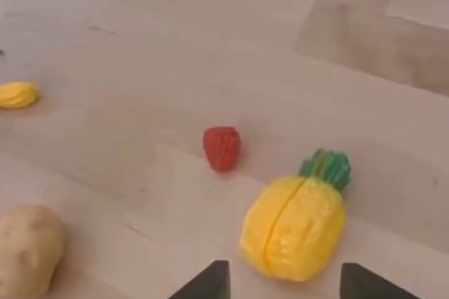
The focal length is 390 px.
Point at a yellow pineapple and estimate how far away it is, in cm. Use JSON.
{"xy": [291, 225], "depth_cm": 18.7}
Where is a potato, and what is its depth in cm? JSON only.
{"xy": [22, 249], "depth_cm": 21.7}
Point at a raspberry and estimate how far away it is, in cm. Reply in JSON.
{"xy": [220, 147], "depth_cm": 23.5}
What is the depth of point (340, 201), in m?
0.197
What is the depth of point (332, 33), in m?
0.262
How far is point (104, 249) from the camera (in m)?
0.244
